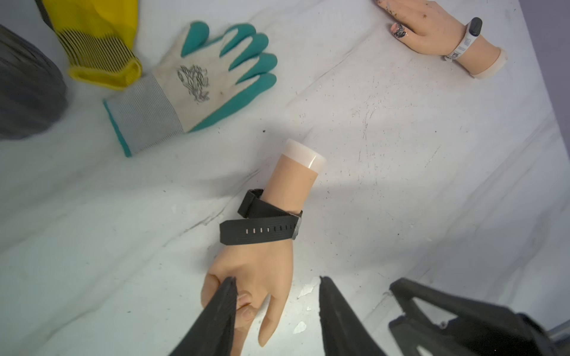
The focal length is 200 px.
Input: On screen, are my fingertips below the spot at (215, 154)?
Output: Yes.
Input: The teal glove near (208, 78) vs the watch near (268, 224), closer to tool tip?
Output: Of the two candidates, the teal glove near (208, 78) and the watch near (268, 224), the one nearest the TCP is the watch.
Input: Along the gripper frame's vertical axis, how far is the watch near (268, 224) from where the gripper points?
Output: The gripper's vertical error to the watch near (268, 224), expressed in its own frame, is 37 mm down.
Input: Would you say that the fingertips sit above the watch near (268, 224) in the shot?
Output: No.
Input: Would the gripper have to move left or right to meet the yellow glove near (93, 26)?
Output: Measured against the claw, the yellow glove near (93, 26) lies left.
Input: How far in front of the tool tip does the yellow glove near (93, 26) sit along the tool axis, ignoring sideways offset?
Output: To be level with the yellow glove near (93, 26), the gripper must still advance 222 mm.
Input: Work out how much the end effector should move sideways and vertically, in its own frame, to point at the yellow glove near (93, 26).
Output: Aligning the claw with the yellow glove near (93, 26) in the gripper frame takes 219 mm to the left and 129 mm up.
